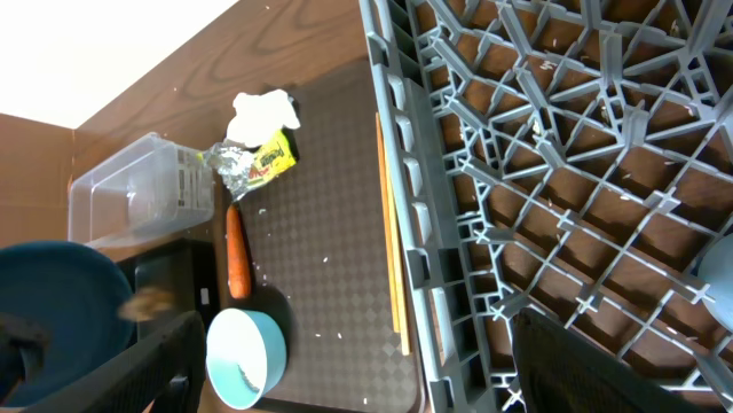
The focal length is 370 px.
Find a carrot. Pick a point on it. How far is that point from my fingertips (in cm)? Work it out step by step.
Where the fingertips would meet: pixel (362, 341), depth ≈ 9.5 cm
Carrot: pixel (237, 259), depth ≈ 51.4 cm
Ahead = object depth - fingertip depth = 51.4 - 9.5 = 41.9 cm
Right of the fingertips ≈ -17.3 cm
Down from the fingertips ≈ 4.2 cm
Total distance = √(ahead² + right² + down²) = √(41.9² + (-17.3)² + 4.2²) = 45.5 cm
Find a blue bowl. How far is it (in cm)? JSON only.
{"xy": [245, 340], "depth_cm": 49.9}
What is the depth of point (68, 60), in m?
0.705
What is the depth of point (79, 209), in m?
0.689
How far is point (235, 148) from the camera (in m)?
0.524
